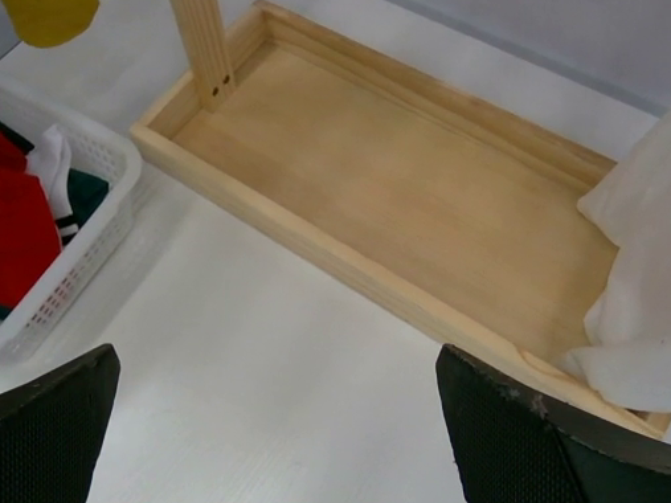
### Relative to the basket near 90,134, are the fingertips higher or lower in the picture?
lower

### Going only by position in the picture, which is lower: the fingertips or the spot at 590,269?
the fingertips

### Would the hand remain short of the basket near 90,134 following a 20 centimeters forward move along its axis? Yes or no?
yes

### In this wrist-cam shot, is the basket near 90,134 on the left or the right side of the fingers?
left

